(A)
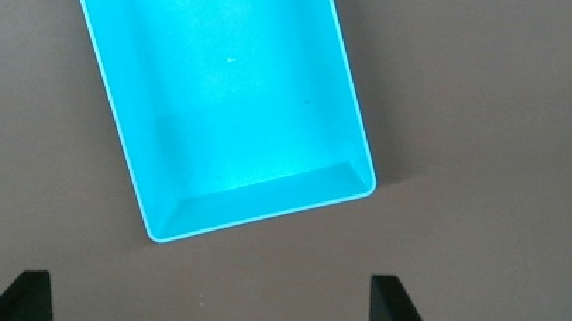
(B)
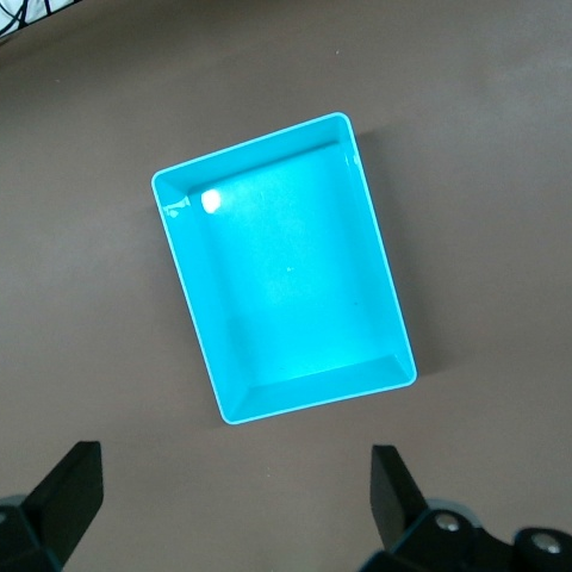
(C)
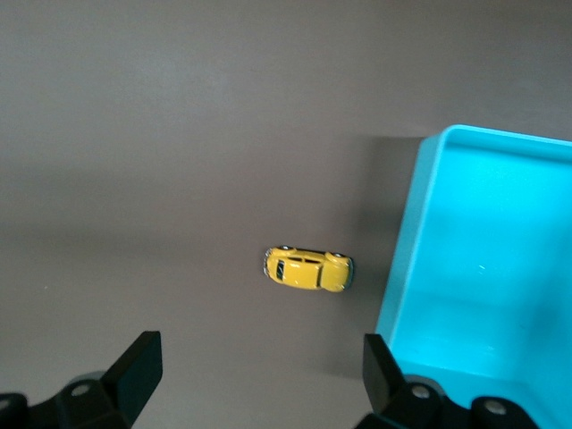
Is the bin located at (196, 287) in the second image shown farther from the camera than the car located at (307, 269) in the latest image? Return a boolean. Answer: True
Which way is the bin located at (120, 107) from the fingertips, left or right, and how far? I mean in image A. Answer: Left by 0.120 m.
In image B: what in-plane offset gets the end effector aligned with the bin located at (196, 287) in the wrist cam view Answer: Left by 0.079 m, up by 0.011 m.
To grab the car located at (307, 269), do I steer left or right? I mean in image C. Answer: Right.
